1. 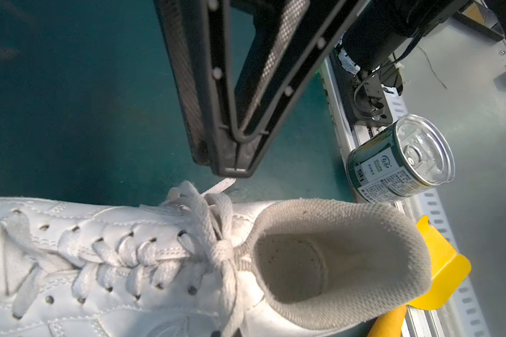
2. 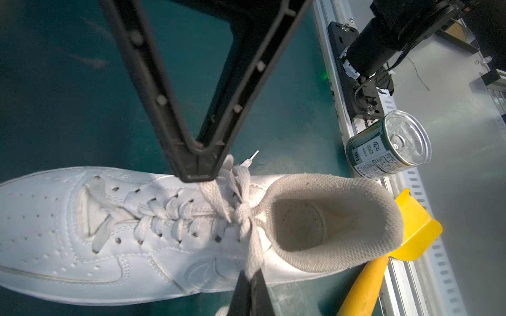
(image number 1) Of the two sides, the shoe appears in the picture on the left.
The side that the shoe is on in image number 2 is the left.
